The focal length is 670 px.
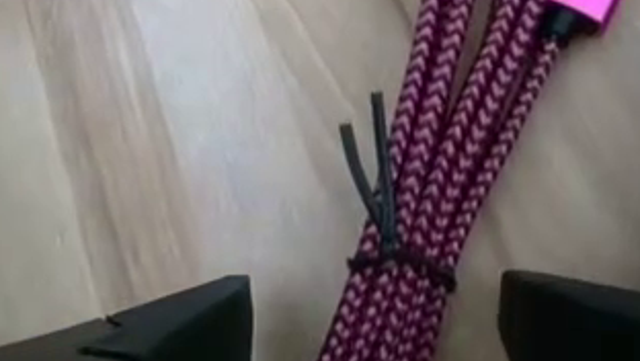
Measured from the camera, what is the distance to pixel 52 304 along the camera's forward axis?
0.126m

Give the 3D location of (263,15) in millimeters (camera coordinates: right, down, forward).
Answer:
(-12, -34, 136)

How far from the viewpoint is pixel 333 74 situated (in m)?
0.132

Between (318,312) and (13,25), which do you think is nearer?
(318,312)

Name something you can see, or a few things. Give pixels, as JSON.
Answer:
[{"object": "braided dark-red cable", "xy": [440, 195]}]

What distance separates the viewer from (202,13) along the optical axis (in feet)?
0.450

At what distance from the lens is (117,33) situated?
13.8cm

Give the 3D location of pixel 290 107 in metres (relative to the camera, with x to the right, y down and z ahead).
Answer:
(-0.006, -0.014, 0.131)

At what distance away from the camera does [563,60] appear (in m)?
0.125

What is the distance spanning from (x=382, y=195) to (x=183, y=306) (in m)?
0.044

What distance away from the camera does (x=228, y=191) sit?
0.418ft

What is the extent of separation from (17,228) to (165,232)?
0.103 ft

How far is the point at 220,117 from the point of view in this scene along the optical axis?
13.1cm

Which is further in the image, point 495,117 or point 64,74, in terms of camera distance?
point 64,74

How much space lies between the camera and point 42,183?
5.21 inches

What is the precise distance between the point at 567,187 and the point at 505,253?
0.016 metres
